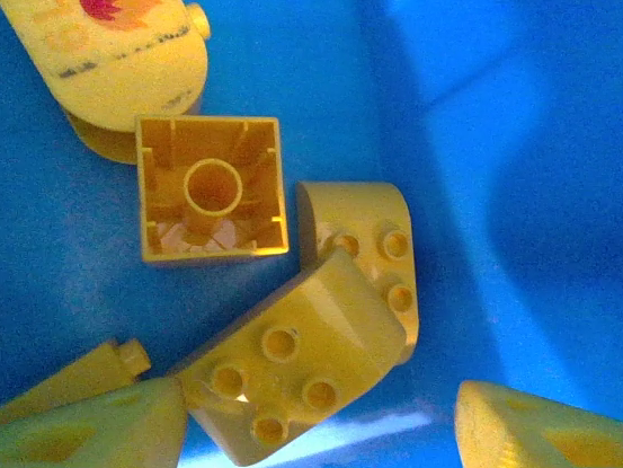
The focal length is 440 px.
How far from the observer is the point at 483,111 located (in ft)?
0.368

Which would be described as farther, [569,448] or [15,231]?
[15,231]

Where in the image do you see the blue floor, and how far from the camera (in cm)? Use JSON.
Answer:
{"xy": [494, 142], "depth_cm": 10.9}

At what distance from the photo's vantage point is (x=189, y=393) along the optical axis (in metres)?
0.104

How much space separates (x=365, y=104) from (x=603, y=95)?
3.44 inches

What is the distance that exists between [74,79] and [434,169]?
0.099 metres

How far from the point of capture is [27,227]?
0.402 feet

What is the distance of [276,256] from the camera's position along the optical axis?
143 mm

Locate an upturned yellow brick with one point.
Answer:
[212, 188]

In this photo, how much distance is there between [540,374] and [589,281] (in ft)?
0.086

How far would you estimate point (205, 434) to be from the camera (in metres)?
0.130

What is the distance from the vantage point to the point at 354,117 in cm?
15.7

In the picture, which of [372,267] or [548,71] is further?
[372,267]

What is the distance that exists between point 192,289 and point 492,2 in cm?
11.3

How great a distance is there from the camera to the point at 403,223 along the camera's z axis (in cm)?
13.8

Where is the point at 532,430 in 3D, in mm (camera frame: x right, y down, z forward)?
(34, 31, 67)

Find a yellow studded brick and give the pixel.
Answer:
(285,369)

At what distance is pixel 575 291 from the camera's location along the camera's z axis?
0.089 meters

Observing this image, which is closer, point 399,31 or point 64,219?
point 64,219

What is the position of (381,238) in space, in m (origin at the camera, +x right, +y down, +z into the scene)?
(0.021, 0.001, 0.133)
